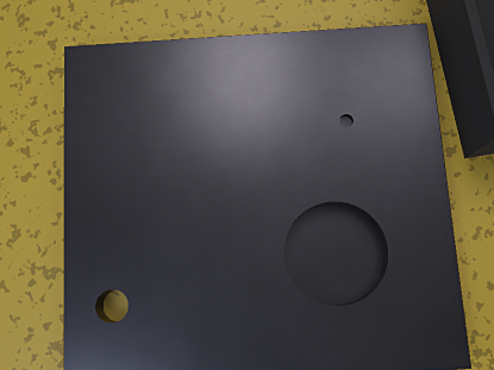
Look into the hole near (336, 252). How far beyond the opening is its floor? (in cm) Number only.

1.1

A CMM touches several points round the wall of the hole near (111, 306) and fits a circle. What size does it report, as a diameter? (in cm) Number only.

1.6

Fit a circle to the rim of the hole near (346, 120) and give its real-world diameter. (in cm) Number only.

0.7

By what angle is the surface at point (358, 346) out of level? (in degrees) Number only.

0

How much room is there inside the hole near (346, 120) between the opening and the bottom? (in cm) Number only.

0.4

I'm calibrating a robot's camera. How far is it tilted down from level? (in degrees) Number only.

79

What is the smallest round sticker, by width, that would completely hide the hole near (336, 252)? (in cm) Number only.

5.2

